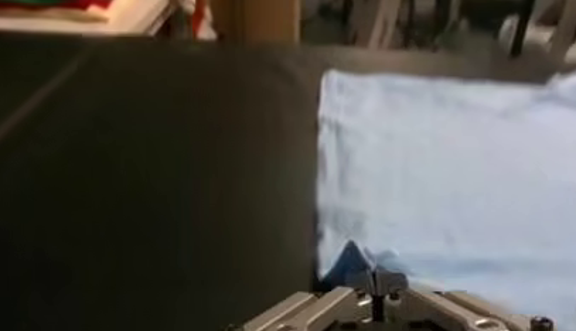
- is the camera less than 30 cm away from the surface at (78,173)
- No.
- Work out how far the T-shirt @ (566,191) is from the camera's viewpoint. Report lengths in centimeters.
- Approx. 38.0 cm.
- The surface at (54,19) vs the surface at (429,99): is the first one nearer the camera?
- No.
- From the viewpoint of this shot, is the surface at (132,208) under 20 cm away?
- No.
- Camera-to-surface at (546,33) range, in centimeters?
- Approx. 258.7 cm.
